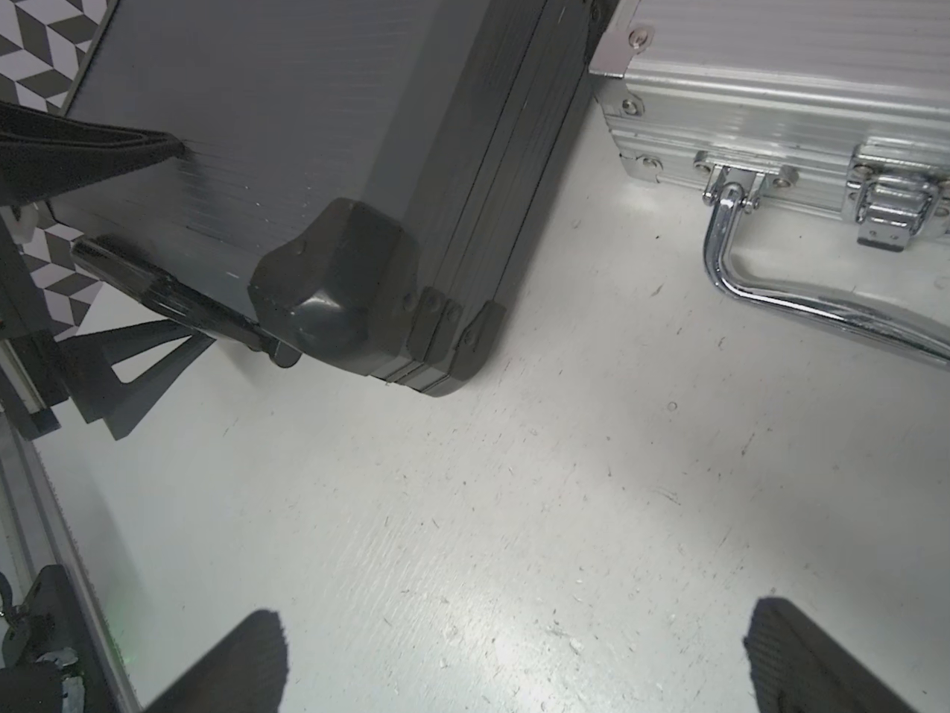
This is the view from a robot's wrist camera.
What's the left-right, up-down, front-back correction to get the jaws on the handle?
Estimate: 13.9 cm right, 1.6 cm up and 8.4 cm forward.
State whether the black case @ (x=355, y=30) appears left or right of the gripper.
I'm going with left.
How far is the black case beyond where the jaws currently end, along the gripper axis?
16.2 cm along the approach axis.
